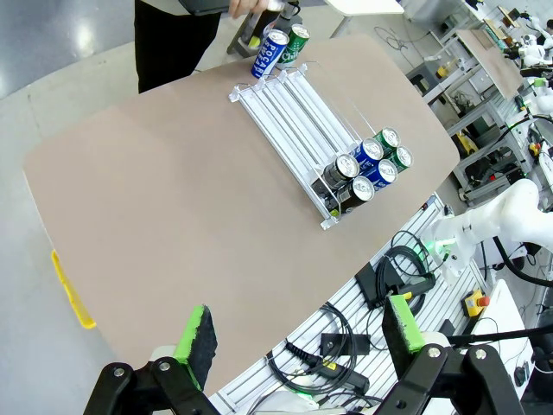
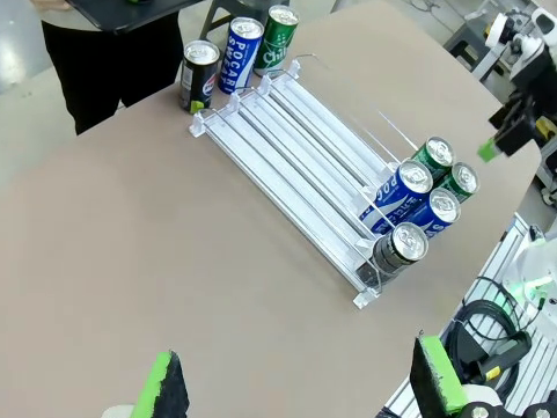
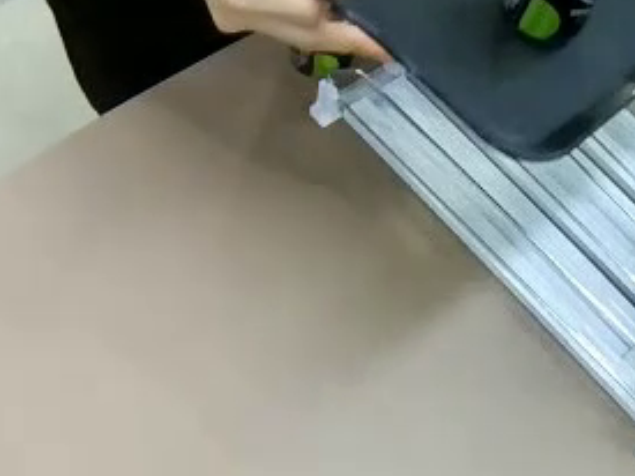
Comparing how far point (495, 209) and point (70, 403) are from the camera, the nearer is point (70, 403).
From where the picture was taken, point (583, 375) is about 58.0 centimetres away.
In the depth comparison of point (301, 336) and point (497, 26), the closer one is point (497, 26).
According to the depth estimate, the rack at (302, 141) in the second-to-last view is 68.8 centimetres from the camera.
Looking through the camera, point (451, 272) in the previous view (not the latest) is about 66.8 centimetres away.
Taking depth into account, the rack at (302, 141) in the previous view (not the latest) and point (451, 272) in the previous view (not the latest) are 33.4 centimetres apart.
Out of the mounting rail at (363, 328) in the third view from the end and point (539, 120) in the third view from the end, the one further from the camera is point (539, 120) in the third view from the end.
